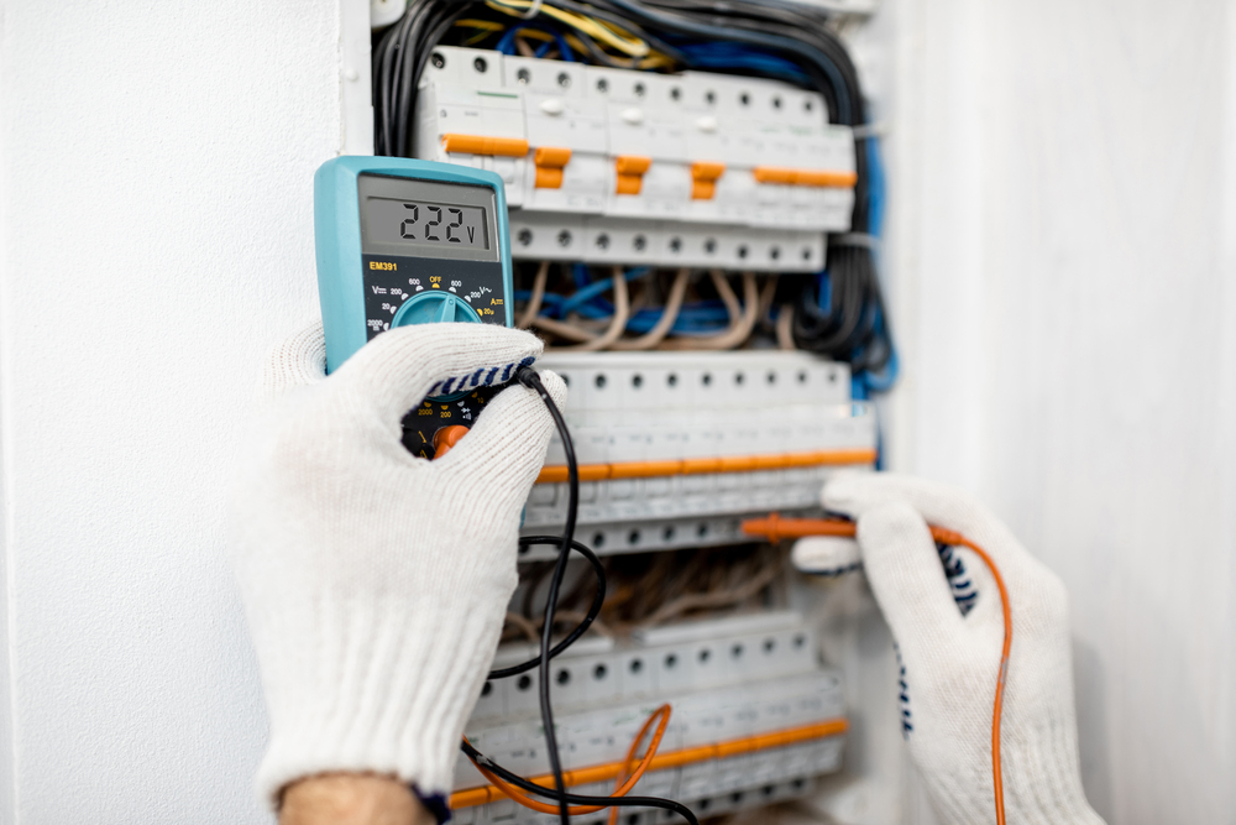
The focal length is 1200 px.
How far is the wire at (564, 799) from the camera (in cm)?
43.5
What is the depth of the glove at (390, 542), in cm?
40.2
